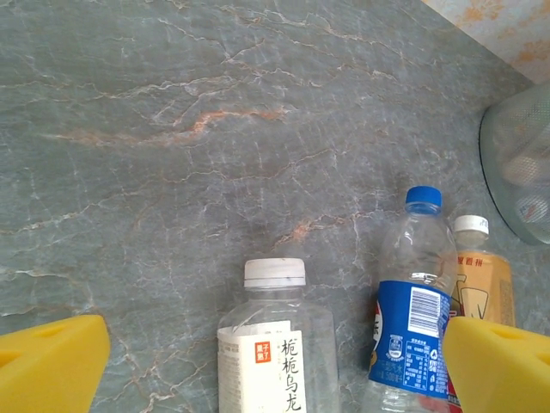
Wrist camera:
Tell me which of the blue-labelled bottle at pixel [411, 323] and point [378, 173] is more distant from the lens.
I think point [378, 173].
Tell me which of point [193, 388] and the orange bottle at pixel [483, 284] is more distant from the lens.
I think the orange bottle at pixel [483, 284].
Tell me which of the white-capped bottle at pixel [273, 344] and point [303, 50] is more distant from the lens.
I think point [303, 50].
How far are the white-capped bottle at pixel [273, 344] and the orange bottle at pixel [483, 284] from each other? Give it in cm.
That's roughly 20.7 cm.
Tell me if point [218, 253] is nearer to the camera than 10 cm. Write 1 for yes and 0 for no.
0
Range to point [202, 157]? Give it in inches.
The camera is 9.6 in from point [202, 157].
